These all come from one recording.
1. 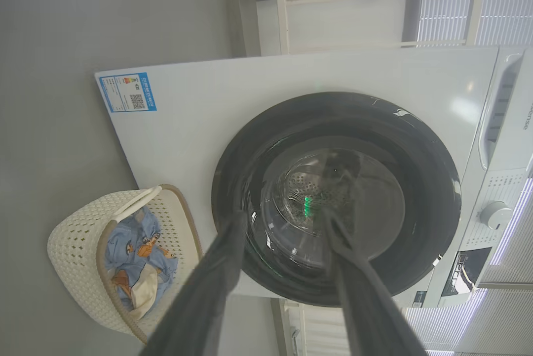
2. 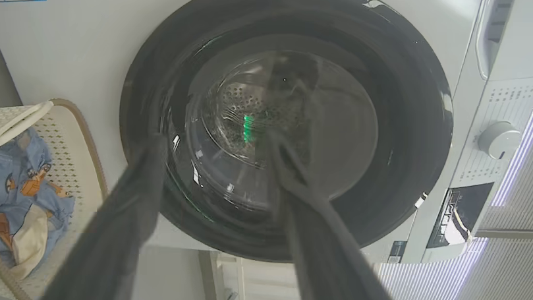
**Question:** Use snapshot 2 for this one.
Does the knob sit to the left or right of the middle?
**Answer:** Right

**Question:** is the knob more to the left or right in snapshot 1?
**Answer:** Right

